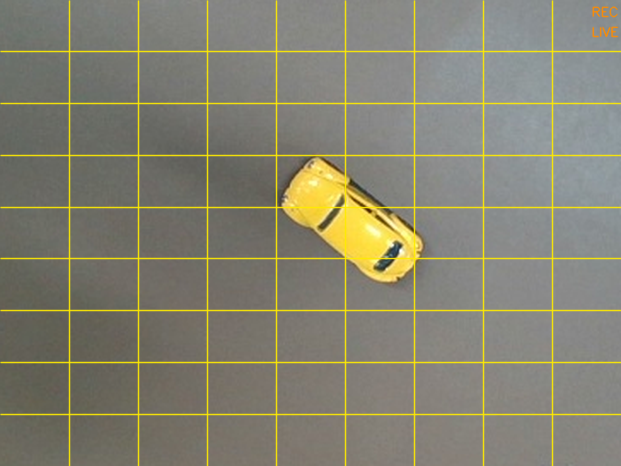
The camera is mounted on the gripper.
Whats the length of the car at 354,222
I'd put the car at 354,222 at 102 mm.
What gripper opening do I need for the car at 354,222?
I'd say 43 mm.
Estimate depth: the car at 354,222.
The depth is 443 mm.
